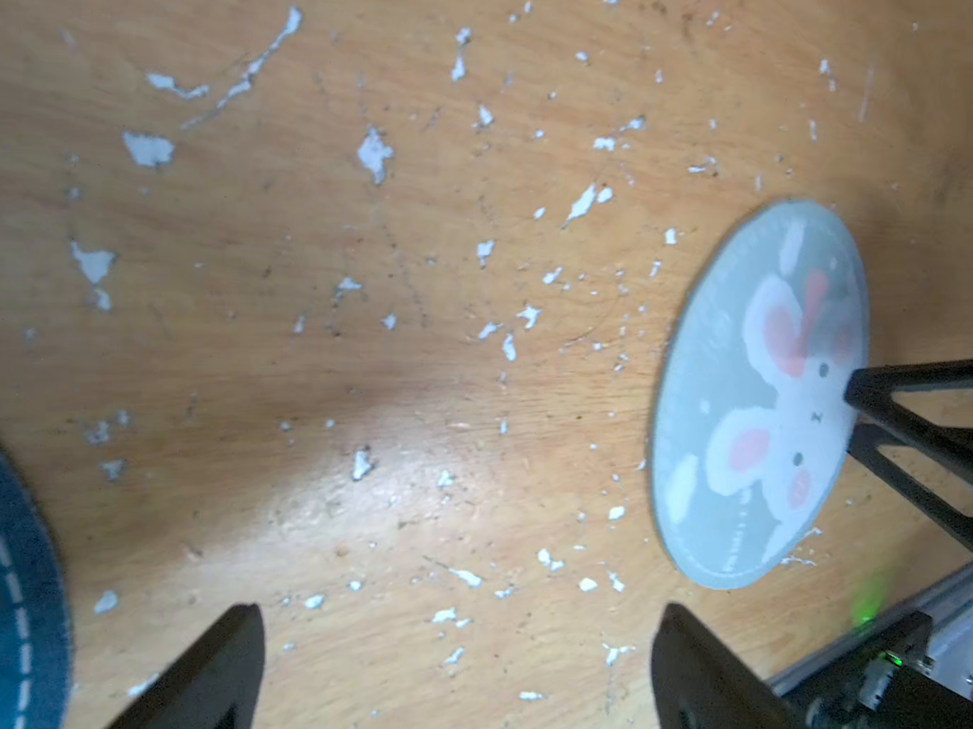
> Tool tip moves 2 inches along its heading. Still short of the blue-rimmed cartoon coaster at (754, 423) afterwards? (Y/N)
Y
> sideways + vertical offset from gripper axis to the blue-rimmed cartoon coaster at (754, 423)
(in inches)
Shift 5.9 inches right and 1.6 inches down.
